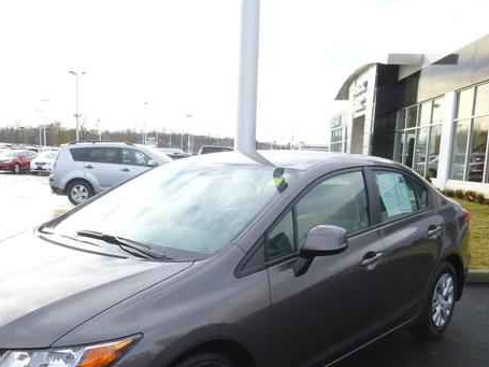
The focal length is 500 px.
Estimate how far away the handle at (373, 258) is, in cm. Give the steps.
Opposite edges: (361, 261), (383, 255)
Actual size ≈ 13.1 cm
Size in the image = √((383 - 361)² + (261 - 255)²) = 23 px
Depth = focal length · actual size / size in the image = 500 · 13.1 / 23 = 284.8 cm
